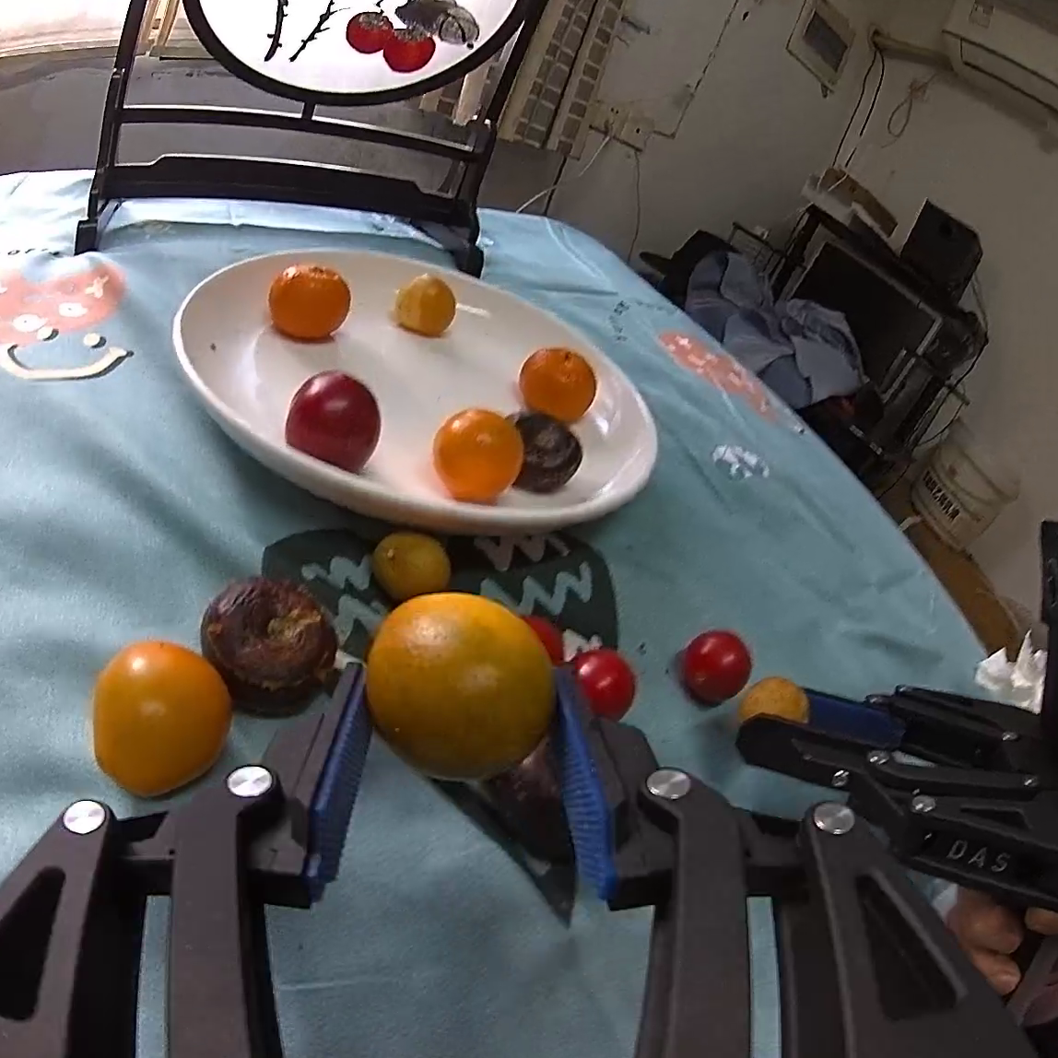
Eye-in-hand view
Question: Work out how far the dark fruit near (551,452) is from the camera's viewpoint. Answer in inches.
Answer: 10.1 in

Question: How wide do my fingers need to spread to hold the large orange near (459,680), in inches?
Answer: 1.5 in

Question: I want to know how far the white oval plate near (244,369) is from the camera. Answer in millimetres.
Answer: 264 mm

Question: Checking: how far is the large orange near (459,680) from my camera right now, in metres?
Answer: 0.103 m

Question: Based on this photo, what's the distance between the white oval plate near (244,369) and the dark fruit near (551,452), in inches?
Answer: 6.2 in

